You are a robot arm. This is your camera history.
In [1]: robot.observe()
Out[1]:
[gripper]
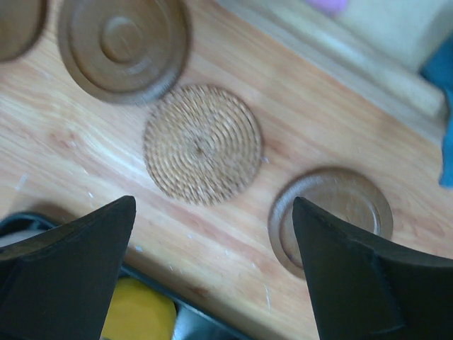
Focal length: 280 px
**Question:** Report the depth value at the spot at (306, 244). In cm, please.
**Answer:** approximately 12.5 centimetres

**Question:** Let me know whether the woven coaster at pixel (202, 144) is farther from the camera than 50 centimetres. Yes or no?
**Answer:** no

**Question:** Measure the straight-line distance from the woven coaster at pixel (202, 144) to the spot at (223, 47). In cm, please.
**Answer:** approximately 8.5 centimetres

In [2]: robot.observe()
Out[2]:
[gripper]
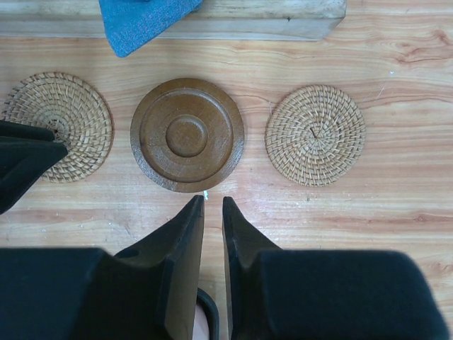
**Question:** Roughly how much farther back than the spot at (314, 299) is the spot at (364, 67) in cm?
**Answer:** approximately 23.8 centimetres

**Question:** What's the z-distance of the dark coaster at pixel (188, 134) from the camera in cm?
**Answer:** approximately 26.8 centimetres

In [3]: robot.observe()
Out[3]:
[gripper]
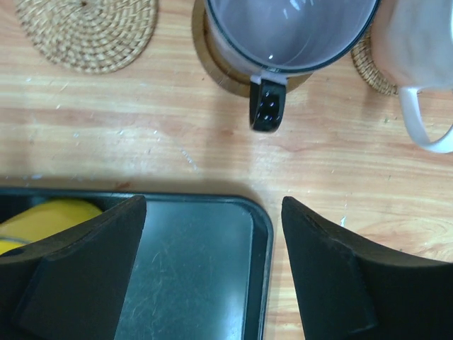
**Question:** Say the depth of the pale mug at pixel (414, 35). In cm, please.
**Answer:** approximately 16.4 centimetres

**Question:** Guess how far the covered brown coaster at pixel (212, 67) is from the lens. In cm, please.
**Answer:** approximately 22.0 centimetres

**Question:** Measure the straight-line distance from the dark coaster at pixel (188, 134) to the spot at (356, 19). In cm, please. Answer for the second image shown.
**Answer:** approximately 19.7 centimetres

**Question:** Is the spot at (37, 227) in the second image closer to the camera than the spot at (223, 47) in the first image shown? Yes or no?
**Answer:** no

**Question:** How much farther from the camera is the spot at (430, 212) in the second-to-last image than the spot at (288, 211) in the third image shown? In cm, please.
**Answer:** 15.1 centimetres

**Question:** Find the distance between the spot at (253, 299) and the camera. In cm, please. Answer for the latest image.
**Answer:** approximately 27.5 centimetres

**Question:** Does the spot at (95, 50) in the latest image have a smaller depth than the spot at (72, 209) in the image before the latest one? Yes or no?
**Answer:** yes

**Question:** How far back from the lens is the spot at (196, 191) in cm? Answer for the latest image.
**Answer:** approximately 25.5 centimetres

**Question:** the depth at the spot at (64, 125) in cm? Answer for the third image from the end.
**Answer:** approximately 25.4 centimetres

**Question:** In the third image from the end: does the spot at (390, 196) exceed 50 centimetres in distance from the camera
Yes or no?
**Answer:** no

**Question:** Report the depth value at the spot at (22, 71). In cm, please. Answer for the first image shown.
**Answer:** approximately 24.7 centimetres

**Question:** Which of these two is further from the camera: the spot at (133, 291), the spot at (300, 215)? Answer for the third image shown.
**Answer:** the spot at (133, 291)

